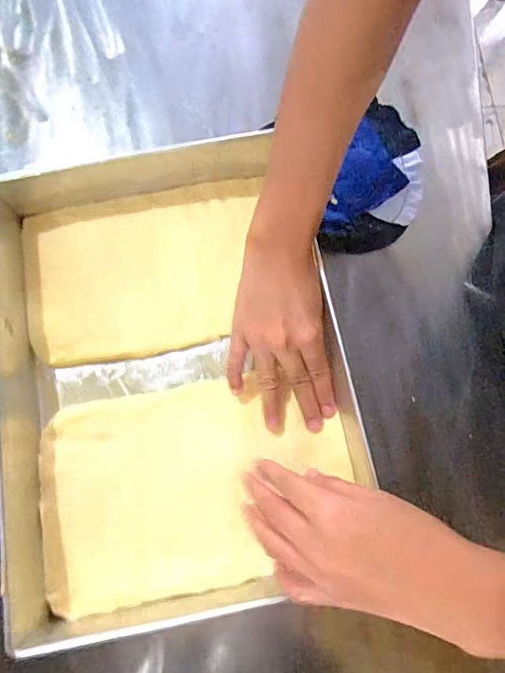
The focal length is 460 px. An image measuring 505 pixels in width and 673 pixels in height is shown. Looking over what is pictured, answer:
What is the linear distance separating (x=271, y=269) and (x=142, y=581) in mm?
260

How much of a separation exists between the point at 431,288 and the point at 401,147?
15.0cm

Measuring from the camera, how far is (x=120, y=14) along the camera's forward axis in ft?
1.674

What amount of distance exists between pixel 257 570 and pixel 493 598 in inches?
7.22

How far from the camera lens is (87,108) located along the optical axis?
0.485 meters

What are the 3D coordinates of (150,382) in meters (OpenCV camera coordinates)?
(-0.090, 0.041, 0.407)

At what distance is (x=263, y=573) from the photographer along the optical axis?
0.355 m

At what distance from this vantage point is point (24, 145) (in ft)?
1.558

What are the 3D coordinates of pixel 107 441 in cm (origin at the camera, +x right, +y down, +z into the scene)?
(-12.0, 8.7, 38.0)

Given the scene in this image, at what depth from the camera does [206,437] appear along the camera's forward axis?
15.19 inches

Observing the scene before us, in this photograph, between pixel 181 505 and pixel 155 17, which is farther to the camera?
pixel 155 17

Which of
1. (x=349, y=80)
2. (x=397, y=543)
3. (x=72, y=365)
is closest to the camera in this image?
(x=397, y=543)

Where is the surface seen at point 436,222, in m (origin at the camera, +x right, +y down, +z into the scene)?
(0.183, -0.113, 0.457)

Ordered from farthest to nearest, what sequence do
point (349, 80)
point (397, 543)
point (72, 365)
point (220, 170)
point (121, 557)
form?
point (220, 170)
point (72, 365)
point (121, 557)
point (349, 80)
point (397, 543)

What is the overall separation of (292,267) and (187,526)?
8.67 inches

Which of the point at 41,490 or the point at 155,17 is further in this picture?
the point at 155,17

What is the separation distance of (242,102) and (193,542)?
1.443 feet

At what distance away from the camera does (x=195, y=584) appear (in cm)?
35.4

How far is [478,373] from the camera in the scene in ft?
1.374

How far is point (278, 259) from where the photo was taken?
347mm

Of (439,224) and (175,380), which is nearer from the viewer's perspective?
(175,380)

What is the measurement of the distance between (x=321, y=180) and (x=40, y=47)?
0.381m

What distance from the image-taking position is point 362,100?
311mm
